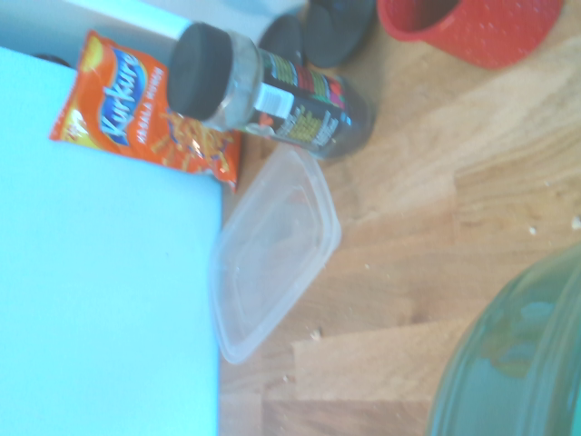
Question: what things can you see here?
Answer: a snack bag, a jar, a clear plastic lid or tray, a red object, a greenish rounded object

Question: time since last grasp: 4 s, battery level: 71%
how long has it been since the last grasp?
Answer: it's been 4 seconds since the last grasp.

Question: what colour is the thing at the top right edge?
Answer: red

Question: What's the range from the camera to the spot at (192, 198)? Use m.
Answer: 0.637m or so.

Question: Does the camera see the black-lidded jar at (264, 91) at a greater distance than the orange snack bag at (150, 109)? Reply YES or NO.
Answer: NO.

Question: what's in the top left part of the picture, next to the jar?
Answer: a bag of kurkure snacks

Question: How far is the spot at (144, 124) from me, looking through this camera? Use m.
Answer: The spot at (144, 124) sits about 0.587m away.

Question: The spot at (474, 47) nearer to the lens than the spot at (124, 259)? Reply YES or NO.
Answer: YES.

